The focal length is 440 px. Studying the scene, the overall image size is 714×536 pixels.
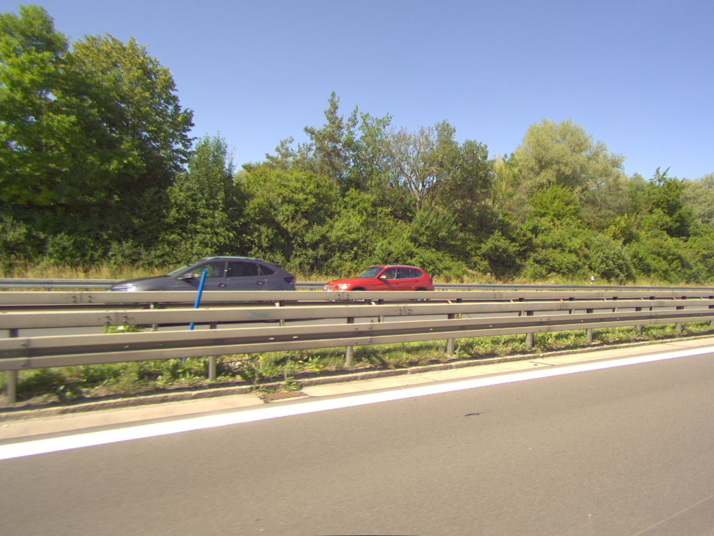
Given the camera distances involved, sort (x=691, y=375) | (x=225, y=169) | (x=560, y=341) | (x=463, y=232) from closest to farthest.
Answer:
(x=691, y=375), (x=560, y=341), (x=225, y=169), (x=463, y=232)

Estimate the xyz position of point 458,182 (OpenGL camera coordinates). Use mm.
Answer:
(7492, 6078, -32222)

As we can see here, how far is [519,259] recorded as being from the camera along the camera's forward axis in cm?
3582

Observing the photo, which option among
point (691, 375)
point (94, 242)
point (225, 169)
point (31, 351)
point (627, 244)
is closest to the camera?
point (31, 351)

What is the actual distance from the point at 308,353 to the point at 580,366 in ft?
14.3

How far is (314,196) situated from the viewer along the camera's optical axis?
93.0ft

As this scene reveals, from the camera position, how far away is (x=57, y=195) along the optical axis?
20.7 meters

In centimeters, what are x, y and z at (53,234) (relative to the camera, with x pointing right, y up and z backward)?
(-1336, 140, -1980)

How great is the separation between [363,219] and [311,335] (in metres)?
24.0

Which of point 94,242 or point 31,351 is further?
point 94,242

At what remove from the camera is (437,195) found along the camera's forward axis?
33462mm

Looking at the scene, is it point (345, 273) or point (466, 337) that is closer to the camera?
point (466, 337)

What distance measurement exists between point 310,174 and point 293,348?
2464 centimetres

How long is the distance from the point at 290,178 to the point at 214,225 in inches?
225

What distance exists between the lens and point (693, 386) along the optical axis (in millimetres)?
5896

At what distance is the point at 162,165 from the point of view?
2584 cm

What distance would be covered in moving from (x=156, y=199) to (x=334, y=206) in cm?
1085

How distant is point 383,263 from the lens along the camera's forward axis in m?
28.2

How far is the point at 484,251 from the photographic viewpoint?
34542mm

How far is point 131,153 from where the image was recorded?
22.0 meters

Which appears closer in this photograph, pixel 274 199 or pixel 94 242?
pixel 94 242

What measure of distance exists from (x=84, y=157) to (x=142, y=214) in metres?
3.55

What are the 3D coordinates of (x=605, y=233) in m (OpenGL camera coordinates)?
(23.73, 3.18, -41.19)
